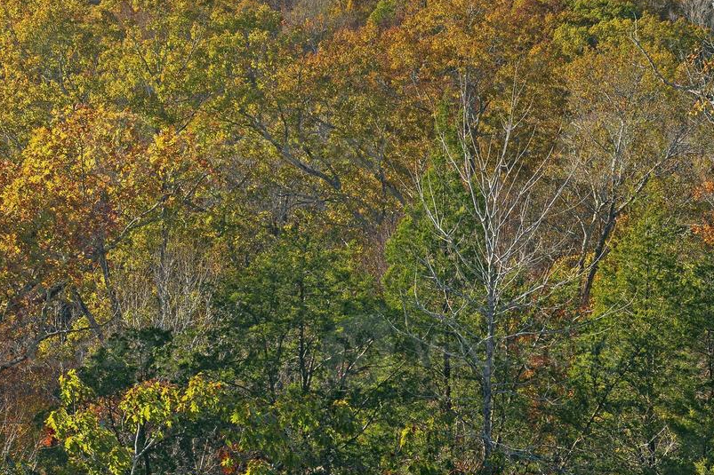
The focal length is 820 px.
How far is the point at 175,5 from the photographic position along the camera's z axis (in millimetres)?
26909

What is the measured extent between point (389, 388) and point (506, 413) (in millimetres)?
1850

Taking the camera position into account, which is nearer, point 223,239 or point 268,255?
point 268,255

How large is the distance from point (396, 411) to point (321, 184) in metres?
17.2

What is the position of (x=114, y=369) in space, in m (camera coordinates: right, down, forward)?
(-3.09, 1.68, 10.93)

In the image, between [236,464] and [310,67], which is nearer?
[236,464]

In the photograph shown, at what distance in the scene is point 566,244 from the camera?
2547cm

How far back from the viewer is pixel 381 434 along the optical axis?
10939mm

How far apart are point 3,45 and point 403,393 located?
2279 centimetres

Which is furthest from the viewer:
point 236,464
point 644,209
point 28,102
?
point 28,102

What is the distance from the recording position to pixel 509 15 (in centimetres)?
3026

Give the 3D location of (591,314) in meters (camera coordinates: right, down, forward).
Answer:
(3.78, 1.24, 13.05)

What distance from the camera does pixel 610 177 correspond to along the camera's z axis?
75.8 feet

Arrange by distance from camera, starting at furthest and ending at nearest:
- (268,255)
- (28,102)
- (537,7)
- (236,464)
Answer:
(537,7) > (28,102) > (268,255) > (236,464)

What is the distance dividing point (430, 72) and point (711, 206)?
34.2 feet

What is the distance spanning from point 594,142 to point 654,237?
1244 centimetres

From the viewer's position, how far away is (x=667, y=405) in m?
11.7

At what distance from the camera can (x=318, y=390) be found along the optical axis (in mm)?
11909

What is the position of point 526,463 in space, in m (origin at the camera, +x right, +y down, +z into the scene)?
(2.42, 3.19, 11.73)

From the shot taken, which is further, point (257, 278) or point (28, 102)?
point (28, 102)

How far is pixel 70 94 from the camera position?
2702 centimetres

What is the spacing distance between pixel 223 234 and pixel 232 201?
2263 mm

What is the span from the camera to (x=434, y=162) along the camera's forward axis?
56.4 ft
